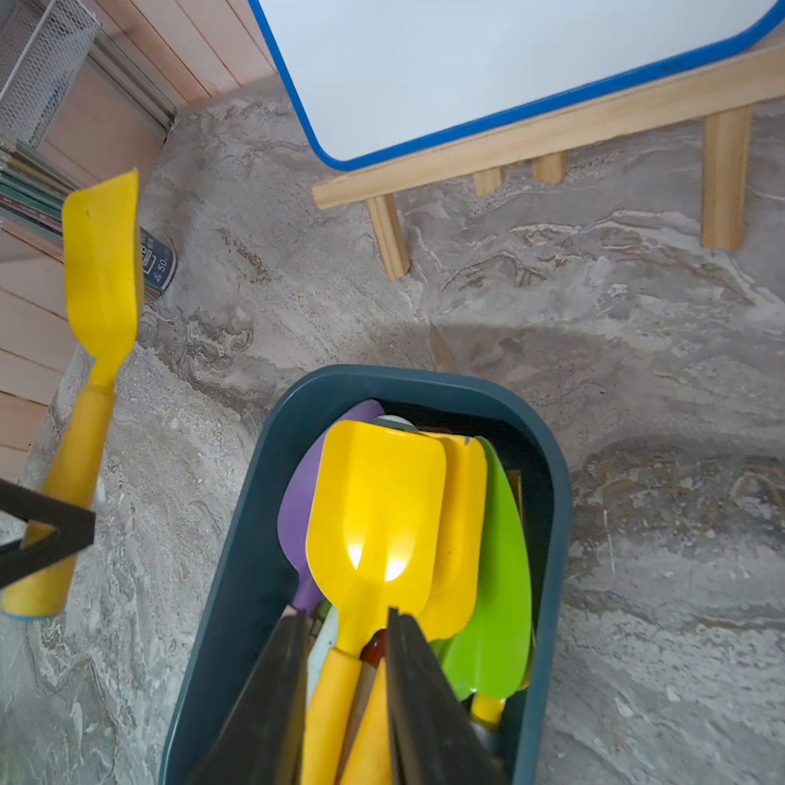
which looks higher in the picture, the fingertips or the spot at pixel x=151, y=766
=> the fingertips
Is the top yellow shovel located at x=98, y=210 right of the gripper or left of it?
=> left
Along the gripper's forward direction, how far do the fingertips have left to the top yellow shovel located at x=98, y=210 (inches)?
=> 6.8 in
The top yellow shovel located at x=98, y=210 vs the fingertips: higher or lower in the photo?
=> higher
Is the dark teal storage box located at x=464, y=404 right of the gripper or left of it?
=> right
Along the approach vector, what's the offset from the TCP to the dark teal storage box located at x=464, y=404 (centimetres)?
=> 12.7 cm
